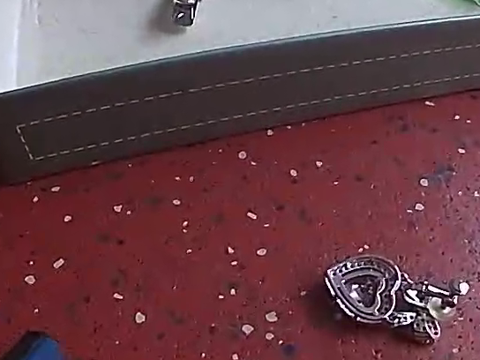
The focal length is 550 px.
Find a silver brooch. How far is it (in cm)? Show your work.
Position in the image: (365, 287)
Edges: (325, 277), (453, 315)
Span in the image = √((453 - 325)² + (315 - 277)²) = 134 px
Real span ≈ 3.3 cm
Depth = focal length × real span / span in the image = 550 × 3.3 / 134 = 13.5 cm
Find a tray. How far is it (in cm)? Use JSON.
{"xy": [351, 40], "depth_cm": 14.4}
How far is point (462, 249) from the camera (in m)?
0.147
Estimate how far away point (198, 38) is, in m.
0.186
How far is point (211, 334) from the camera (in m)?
0.129
